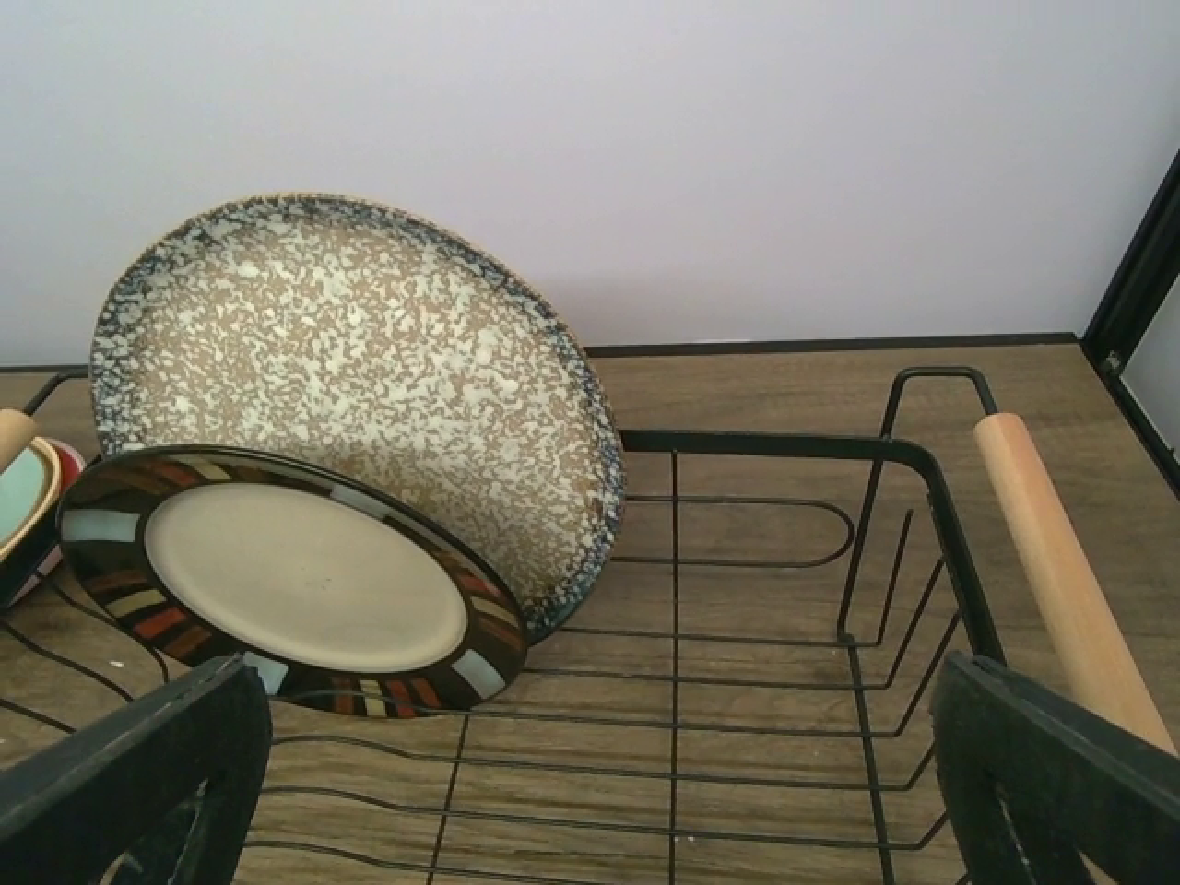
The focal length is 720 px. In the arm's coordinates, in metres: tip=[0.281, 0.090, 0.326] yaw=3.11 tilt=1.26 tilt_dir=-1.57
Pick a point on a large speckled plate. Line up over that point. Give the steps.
Large speckled plate: at (334, 332)
Where the gripper would land: below the image
Gap right in the image ≈ -0.133 m
Gap up in the image ≈ 0.233 m
Image right, in the arm's axes = (cos(yaw), sin(yaw)) = (cos(3.11), sin(3.11)) = (-1.000, 0.032)
Image up, in the arm's axes = (-sin(yaw), cos(yaw)) = (-0.032, -1.000)
Move = gap right * image right + gap up * image up = -0.133 * (-1.000, 0.032) + 0.233 * (-0.032, -1.000) = (0.126, -0.237) m
Target = tip + move = (0.281, 0.090) + (0.126, -0.237) = (0.407, -0.147) m
Length of the move = sqrt(0.126^2 + (-0.237)^2) = 0.268 m
Lined up already (within 0.02 m)? 0.268 >= 0.02, so no
